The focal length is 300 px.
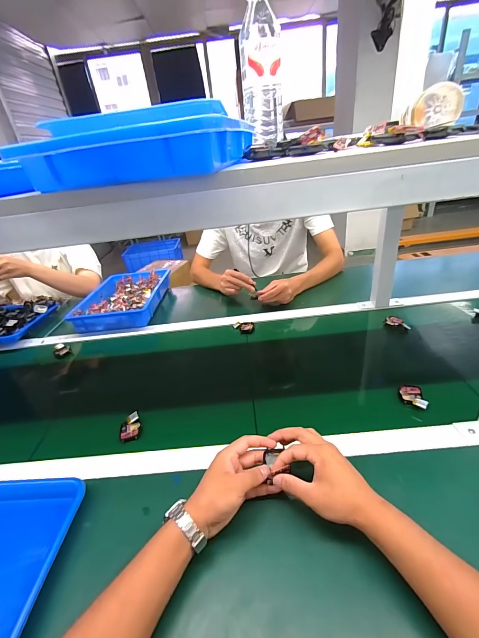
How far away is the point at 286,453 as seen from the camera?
0.396 meters

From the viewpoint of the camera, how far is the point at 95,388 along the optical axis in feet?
4.378

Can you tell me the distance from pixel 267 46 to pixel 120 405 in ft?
4.536

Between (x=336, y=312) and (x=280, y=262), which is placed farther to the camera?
(x=280, y=262)

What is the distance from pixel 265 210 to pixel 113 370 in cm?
124.2

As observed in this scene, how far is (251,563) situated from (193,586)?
0.070 m

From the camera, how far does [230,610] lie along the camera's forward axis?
1.064 feet

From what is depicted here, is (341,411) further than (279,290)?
Yes

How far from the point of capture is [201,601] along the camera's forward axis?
331mm

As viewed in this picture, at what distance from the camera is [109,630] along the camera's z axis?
0.274 m

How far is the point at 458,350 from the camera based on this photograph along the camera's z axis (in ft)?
2.142

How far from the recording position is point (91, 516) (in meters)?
0.412

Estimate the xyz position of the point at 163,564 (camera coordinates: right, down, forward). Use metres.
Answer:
(-0.081, 0.264, 0.317)

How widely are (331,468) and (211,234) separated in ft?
2.974

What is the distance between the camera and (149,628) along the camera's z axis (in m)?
0.295

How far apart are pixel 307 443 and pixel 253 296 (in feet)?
1.799

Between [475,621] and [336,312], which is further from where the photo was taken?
[336,312]

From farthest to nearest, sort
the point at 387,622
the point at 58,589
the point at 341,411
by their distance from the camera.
the point at 341,411
the point at 58,589
the point at 387,622

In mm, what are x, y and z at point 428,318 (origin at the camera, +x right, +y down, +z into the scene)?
(495, -1, 773)

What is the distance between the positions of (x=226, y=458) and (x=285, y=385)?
0.855 meters

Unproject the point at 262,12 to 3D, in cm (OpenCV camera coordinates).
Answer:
(3.3, -44.0, 42.3)

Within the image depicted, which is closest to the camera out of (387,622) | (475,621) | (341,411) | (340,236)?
(475,621)

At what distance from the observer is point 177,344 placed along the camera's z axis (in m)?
0.904
